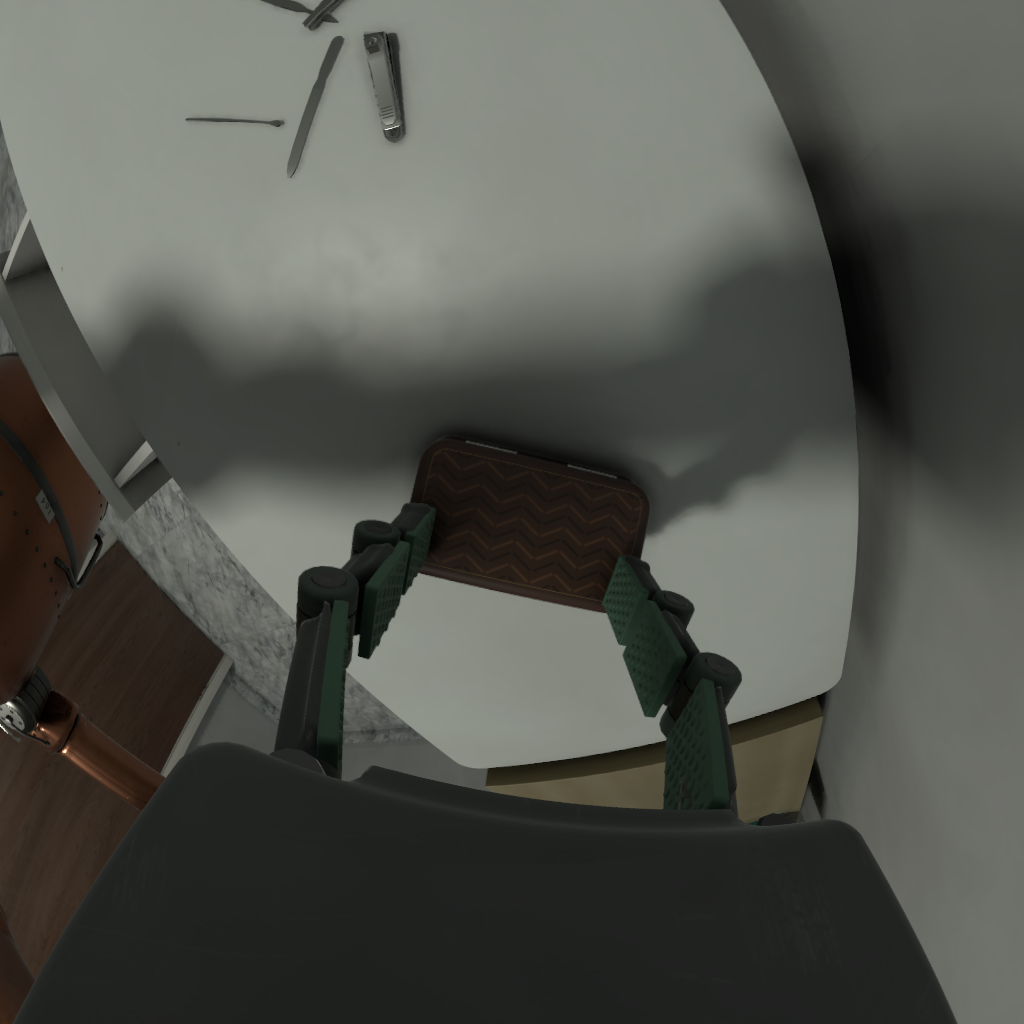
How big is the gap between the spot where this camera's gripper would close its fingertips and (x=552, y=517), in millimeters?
36

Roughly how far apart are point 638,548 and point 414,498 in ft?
0.332

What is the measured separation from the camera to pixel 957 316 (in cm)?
10.5

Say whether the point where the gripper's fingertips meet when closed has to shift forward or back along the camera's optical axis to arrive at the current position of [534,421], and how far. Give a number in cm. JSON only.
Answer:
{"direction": "forward", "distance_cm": 3.8}

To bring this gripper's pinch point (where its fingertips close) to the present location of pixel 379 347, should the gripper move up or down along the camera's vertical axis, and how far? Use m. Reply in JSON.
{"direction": "up", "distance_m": 0.100}

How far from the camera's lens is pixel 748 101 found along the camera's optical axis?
0.360 feet

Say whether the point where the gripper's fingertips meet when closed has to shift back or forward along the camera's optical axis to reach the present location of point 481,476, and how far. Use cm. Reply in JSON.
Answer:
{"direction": "forward", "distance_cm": 2.4}

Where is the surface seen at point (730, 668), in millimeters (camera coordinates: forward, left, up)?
(111, -61, -44)

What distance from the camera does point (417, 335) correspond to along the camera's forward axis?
187 mm

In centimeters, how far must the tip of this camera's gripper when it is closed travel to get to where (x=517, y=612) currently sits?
12.0

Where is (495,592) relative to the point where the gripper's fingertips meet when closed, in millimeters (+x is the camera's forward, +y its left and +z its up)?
(104, 14, -25)

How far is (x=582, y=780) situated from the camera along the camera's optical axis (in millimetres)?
398

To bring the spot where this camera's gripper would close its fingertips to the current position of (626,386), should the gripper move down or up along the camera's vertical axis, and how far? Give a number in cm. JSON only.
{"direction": "up", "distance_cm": 8.1}

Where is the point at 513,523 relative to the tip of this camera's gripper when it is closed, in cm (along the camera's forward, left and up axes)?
(2.4, 0.3, 2.0)

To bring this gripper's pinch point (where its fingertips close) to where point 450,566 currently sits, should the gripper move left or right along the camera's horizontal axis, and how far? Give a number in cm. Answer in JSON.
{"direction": "left", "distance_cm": 3.0}

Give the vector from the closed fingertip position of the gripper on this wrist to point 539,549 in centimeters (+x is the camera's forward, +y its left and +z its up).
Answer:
(2.4, -0.8, 0.9)

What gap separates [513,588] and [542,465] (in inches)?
2.15

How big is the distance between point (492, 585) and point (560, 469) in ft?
0.191

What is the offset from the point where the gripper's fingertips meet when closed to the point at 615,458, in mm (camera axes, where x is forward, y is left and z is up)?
(45, -46, 51)

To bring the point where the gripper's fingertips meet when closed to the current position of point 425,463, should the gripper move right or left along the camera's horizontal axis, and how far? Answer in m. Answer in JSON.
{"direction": "left", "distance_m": 0.041}
